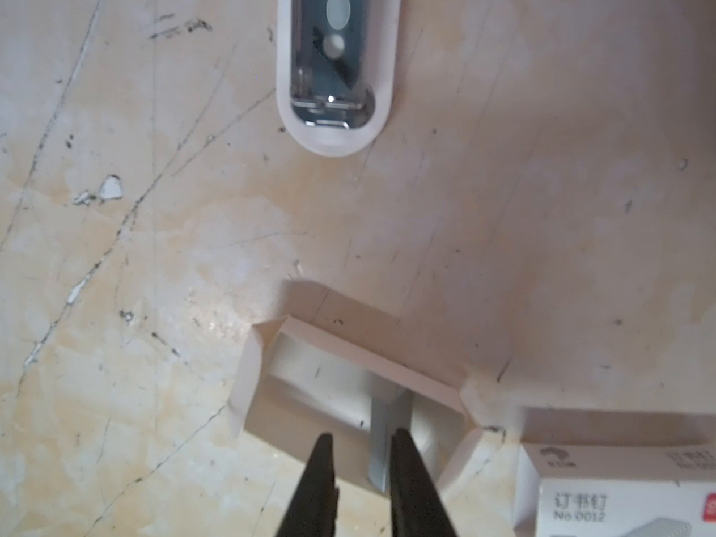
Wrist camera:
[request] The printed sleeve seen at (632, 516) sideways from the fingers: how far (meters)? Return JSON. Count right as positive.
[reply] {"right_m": 0.073}
